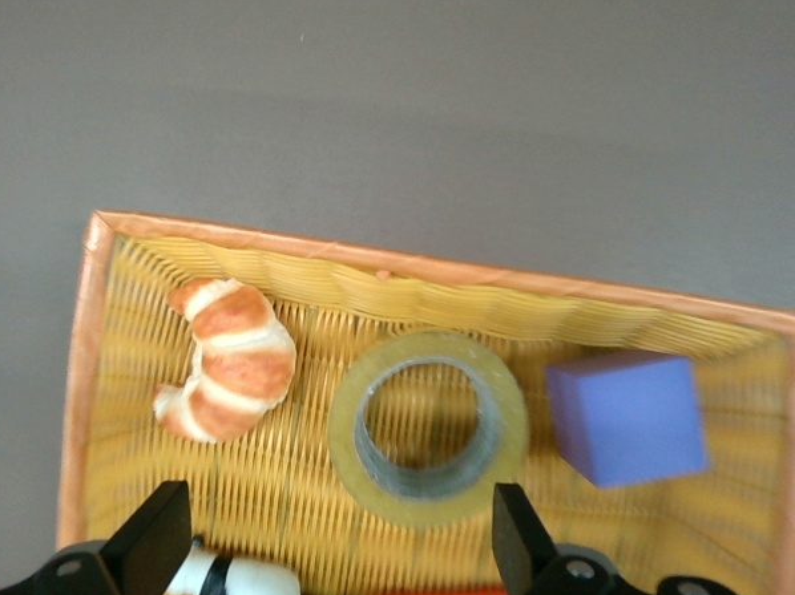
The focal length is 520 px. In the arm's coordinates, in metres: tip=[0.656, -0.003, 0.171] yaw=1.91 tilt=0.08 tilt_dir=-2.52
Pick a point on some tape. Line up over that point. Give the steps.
Tape: pixel (431, 505)
Where the gripper would land: (361, 426)
Error right in the picture ~ 0.038 m
Error up in the picture ~ -0.043 m
Picture right, in the arm's axes = (cos(yaw), sin(yaw)) = (cos(1.91), sin(1.91)) = (-0.333, 0.943)
Picture up, in the arm's axes = (-sin(yaw), cos(yaw)) = (-0.943, -0.333)
Move = error right * picture right + error up * picture up = 0.038 * (-0.333, 0.943) + (-0.043) * (-0.943, -0.333) = (0.028, 0.050) m
Goal = tip + move = (0.656, -0.003) + (0.028, 0.050) = (0.684, 0.047) m
Length of the move = sqrt(0.028**2 + 0.050**2) = 0.057 m
Lined up already (within 0.02 m)? 0.057 >= 0.02, so no
